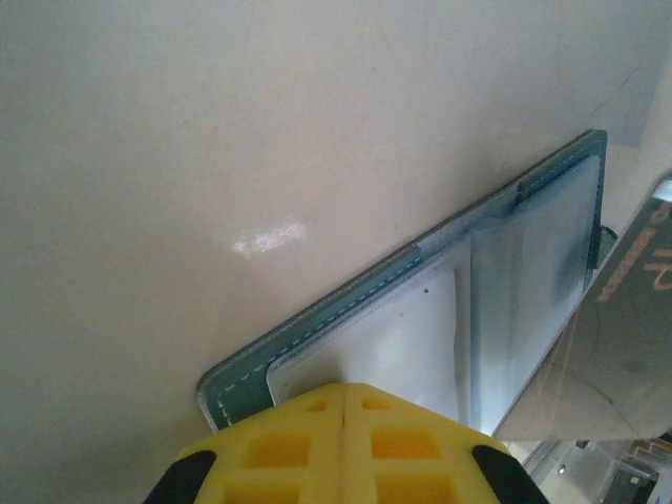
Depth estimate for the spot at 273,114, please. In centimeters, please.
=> About 6 cm from the camera.
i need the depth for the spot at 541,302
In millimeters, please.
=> Maybe 153 mm.
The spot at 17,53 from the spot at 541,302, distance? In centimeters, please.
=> Just about 16 cm.
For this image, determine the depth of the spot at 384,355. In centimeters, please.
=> About 10 cm.
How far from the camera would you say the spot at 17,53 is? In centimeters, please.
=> 4 cm.
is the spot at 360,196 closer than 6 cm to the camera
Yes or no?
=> No
